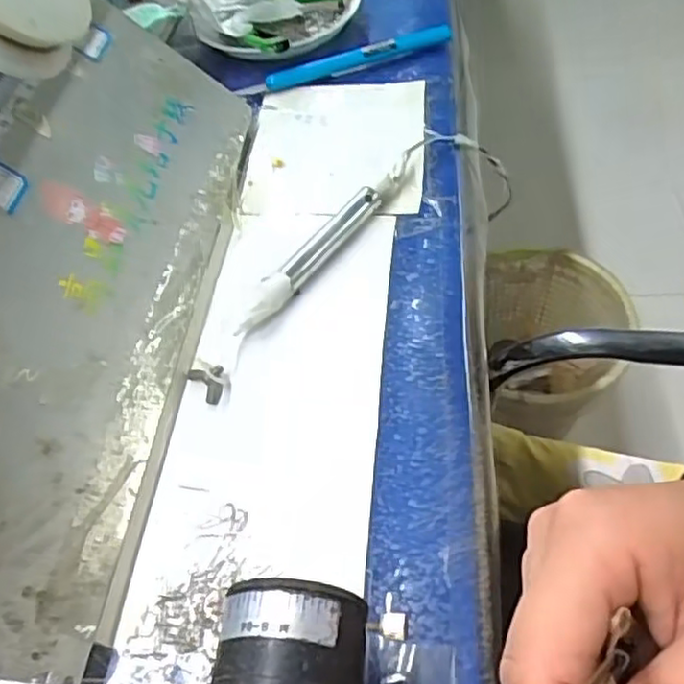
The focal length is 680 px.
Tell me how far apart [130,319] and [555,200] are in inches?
59.66

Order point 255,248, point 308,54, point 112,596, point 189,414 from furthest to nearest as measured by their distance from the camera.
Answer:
point 308,54, point 255,248, point 189,414, point 112,596

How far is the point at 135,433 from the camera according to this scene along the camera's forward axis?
29.7cm

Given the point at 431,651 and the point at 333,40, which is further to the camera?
the point at 333,40

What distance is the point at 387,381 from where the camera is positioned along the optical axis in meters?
0.32

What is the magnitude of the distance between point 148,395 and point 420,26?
352 mm

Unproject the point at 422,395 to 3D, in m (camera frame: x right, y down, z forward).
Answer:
(0.038, 0.025, 0.316)

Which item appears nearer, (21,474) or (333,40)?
(21,474)

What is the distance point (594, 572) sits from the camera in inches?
6.67

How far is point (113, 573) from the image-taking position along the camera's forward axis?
26.7cm

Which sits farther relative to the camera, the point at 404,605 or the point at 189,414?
the point at 189,414

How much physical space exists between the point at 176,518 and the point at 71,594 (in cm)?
5.1

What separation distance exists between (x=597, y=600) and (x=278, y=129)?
0.36m

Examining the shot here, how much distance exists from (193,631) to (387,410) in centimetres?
12.4

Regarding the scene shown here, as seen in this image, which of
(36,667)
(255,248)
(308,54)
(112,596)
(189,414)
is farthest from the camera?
(308,54)

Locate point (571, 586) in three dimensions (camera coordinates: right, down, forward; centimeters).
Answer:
(5.7, 6.1, 17.0)

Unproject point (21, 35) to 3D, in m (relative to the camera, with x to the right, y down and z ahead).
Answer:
(-0.107, -0.102, 0.224)

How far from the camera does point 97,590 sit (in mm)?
260

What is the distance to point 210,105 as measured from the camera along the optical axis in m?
0.42

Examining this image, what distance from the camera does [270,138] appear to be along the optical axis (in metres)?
0.44

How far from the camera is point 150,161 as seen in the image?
1.203 ft

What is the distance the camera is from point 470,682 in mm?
243

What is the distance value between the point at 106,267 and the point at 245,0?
1.060 ft
